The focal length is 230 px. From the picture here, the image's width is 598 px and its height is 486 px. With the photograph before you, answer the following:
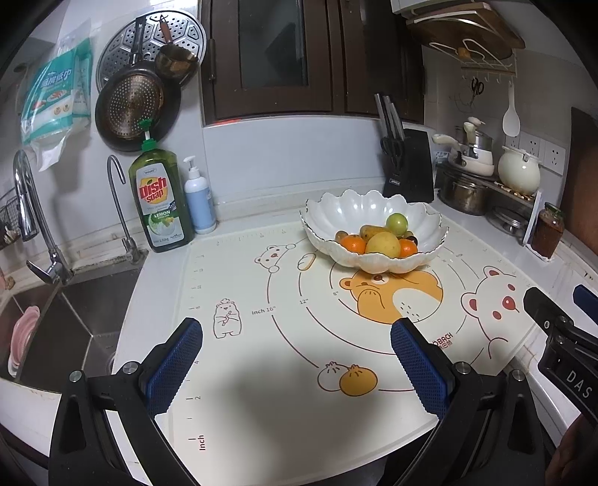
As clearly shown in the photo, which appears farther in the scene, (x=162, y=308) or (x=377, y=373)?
(x=162, y=308)

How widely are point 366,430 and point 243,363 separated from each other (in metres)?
0.157

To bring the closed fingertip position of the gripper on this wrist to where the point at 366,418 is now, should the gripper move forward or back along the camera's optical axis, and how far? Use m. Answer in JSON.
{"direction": "forward", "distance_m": 0.048}

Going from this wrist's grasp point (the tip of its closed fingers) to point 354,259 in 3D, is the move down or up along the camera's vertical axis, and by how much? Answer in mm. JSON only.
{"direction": "up", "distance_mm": 27}

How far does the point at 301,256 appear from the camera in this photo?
428mm

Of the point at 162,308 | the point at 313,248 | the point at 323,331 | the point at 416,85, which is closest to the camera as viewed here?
the point at 323,331

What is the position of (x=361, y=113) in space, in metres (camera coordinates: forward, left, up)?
(0.614, -0.210, 0.447)

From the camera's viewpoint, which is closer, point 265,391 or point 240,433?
point 240,433

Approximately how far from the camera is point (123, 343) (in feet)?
0.831

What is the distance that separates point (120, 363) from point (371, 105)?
887 millimetres

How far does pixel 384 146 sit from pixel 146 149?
23.88 inches

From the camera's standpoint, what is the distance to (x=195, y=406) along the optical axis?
0.192 m

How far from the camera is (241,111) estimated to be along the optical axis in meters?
0.519

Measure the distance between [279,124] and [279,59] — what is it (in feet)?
0.731

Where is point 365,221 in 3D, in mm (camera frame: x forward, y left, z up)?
(511, -160, 74)

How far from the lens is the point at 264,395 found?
210 millimetres

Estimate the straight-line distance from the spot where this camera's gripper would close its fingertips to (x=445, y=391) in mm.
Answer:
92

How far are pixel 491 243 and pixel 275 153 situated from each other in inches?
24.43

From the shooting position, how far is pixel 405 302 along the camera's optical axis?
12.28 inches

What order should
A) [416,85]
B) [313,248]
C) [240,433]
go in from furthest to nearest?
[416,85] > [313,248] > [240,433]

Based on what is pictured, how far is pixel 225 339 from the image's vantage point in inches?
10.78

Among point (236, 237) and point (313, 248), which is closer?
point (313, 248)

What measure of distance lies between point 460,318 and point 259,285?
12.67 inches

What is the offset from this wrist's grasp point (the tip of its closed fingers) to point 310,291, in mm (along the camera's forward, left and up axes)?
(217, -21, -23)

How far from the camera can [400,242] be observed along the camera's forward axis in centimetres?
37.2

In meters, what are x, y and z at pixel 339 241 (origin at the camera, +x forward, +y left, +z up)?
(0.425, -0.080, 0.023)

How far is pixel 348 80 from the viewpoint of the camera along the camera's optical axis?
54.2 cm
